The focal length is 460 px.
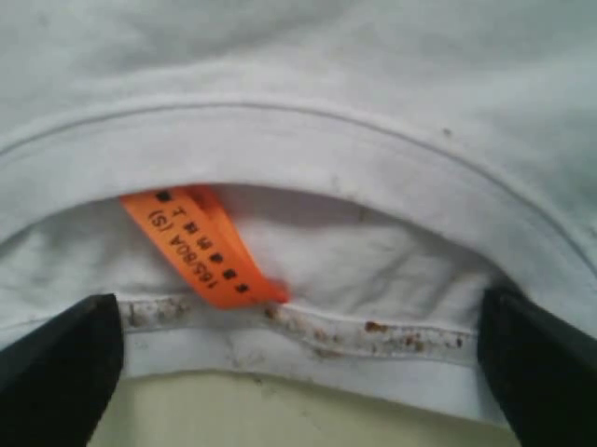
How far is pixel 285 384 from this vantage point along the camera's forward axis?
0.135 metres

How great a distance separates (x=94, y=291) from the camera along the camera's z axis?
4.81 inches

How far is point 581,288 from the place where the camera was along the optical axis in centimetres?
11.1

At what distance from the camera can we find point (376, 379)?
123 mm

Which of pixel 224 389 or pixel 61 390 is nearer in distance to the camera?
pixel 61 390

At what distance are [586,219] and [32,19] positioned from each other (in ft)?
0.440

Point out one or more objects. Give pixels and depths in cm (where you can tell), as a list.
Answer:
- orange tag (201, 246): 10.7 cm
- collar (308, 140)

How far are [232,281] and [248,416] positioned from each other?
0.053 meters

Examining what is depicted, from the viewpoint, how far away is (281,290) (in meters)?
0.116

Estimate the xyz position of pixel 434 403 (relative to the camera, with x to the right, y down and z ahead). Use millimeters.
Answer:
(36, 52, 121)

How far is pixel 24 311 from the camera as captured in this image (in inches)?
4.85

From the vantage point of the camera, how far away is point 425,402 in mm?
121

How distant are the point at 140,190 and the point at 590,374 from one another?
9.4 cm

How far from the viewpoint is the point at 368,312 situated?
0.389ft

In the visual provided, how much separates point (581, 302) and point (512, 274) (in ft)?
0.062

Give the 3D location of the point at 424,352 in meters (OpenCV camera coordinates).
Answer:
(0.033, 0.039, 0.121)
